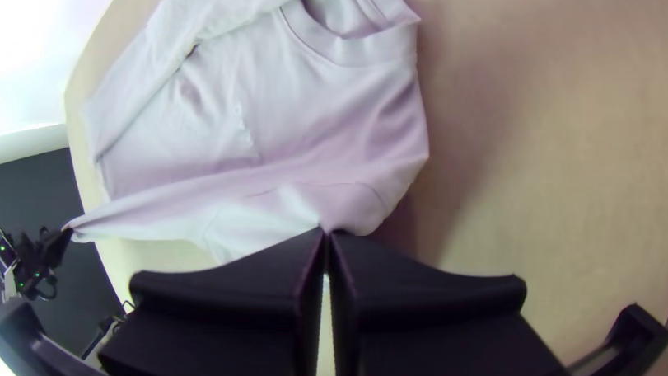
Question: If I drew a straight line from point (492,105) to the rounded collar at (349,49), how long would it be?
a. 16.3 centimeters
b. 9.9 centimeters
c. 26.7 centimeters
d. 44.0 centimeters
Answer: b. 9.9 centimeters

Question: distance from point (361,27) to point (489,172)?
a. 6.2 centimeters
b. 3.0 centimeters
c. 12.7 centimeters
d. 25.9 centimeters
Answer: c. 12.7 centimeters

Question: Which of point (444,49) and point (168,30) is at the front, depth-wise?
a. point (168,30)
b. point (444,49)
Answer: b. point (444,49)

